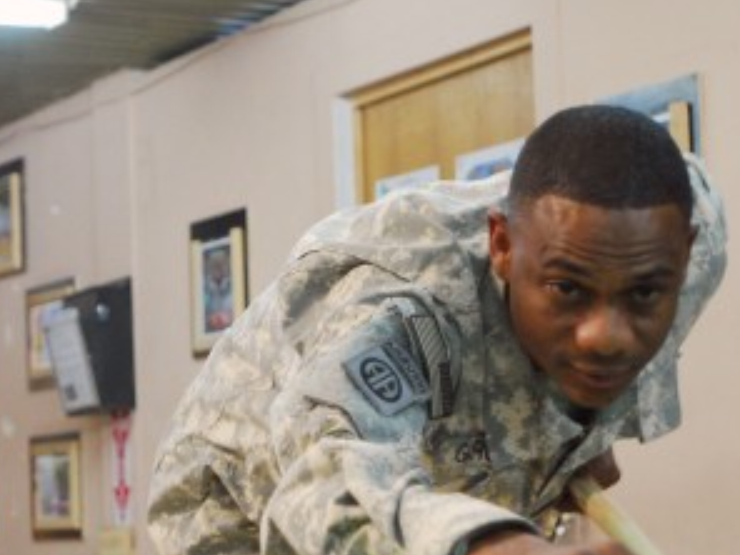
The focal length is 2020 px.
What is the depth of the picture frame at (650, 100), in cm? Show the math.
Edge pixels: (600, 100), (700, 100)
True span ~ 28.0 cm
Apparent span = 700 - 600 = 100 px
Distance from the camera = focal length * true span / apparent span = 2020 * 28.0 / 100 = 565.6 cm
